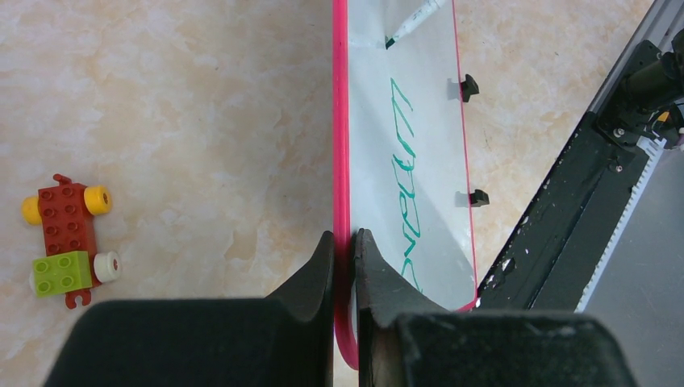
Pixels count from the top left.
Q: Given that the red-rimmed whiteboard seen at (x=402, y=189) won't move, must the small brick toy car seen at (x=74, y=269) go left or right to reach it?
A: right
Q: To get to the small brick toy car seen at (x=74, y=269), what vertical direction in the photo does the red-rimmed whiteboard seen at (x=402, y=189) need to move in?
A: down
